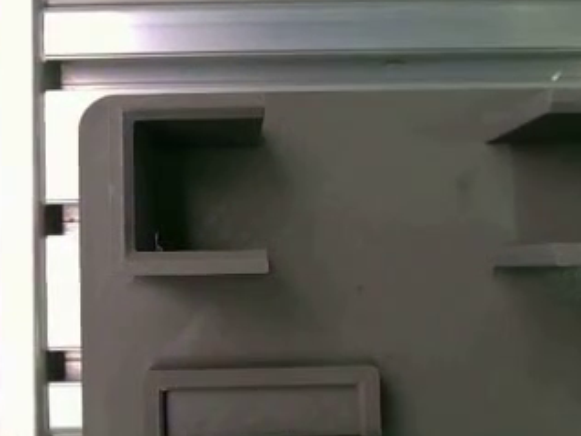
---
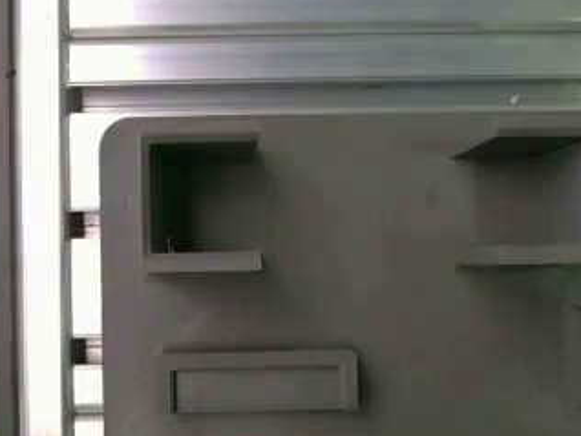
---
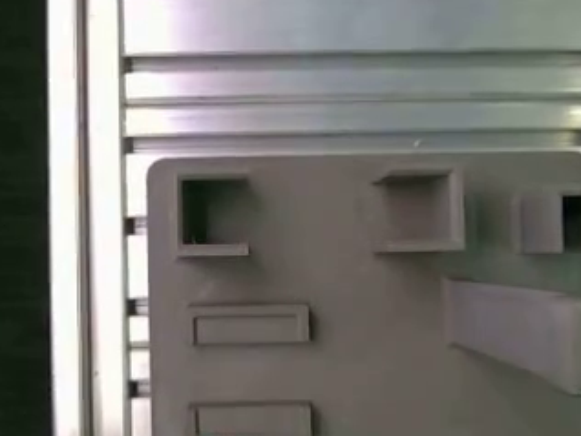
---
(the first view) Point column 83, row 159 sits 190 millimeters from the camera.
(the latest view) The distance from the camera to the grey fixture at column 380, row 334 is 351 millimeters.
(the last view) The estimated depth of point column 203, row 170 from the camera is 316 millimeters.
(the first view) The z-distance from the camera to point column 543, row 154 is 198 millimeters.
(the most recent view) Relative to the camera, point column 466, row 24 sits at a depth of 369 millimeters.
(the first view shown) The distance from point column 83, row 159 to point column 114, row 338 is 48 millimeters.
